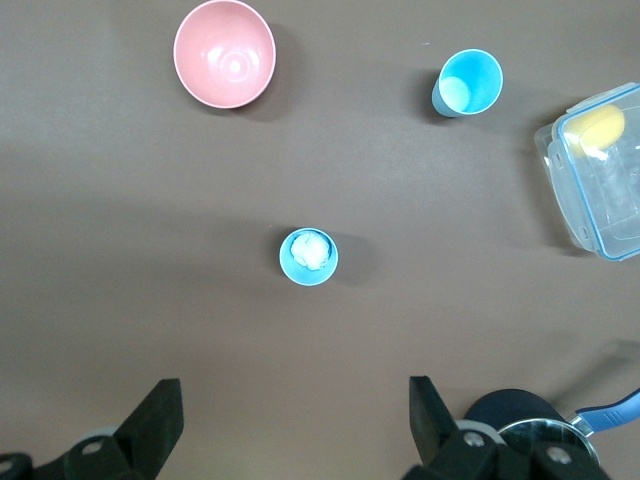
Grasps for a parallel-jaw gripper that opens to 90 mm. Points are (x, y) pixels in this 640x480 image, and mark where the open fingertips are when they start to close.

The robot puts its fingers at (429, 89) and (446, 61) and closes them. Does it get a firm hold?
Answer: No

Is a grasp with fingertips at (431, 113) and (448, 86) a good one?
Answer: Yes

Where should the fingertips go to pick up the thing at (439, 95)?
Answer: [[431, 109], [448, 96]]

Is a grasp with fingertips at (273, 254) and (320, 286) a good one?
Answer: Yes

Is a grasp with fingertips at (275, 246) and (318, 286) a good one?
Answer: Yes

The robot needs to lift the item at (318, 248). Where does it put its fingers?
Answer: [[282, 241], [337, 264]]

